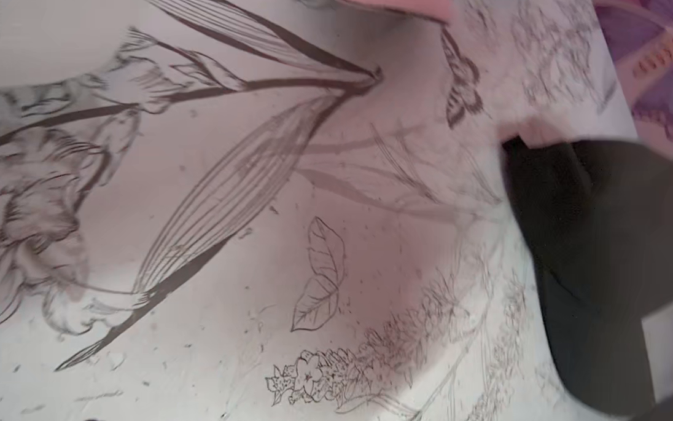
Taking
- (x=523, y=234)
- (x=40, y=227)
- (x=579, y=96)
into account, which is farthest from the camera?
(x=579, y=96)

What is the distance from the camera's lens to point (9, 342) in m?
0.148

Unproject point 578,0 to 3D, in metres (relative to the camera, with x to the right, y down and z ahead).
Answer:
(0.300, -0.250, 0.579)

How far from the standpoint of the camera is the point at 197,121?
216 mm

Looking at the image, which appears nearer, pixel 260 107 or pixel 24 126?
pixel 24 126

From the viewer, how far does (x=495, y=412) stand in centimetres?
33.1

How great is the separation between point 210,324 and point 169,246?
0.042m

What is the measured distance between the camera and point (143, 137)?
0.196 metres

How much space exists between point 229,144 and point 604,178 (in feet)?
1.005

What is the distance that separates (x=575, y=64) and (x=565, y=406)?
363mm

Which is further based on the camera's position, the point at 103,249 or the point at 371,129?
the point at 371,129

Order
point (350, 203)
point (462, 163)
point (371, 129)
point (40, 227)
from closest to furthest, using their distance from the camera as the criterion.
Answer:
1. point (40, 227)
2. point (350, 203)
3. point (371, 129)
4. point (462, 163)

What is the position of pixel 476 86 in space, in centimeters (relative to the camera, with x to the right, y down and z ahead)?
(12.1, -10.5, 39.5)

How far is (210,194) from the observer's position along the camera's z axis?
214 millimetres

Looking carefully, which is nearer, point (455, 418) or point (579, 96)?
point (455, 418)

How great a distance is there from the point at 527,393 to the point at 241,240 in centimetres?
27.6

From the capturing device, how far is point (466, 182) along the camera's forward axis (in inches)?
14.20

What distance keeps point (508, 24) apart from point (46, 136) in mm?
441

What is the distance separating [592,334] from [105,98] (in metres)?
0.438

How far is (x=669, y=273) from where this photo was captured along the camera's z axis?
0.382 m

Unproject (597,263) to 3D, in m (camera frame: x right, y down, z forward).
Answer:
(0.214, 0.042, 0.384)

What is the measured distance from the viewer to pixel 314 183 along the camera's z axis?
0.851 ft

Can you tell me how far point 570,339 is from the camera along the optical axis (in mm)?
399
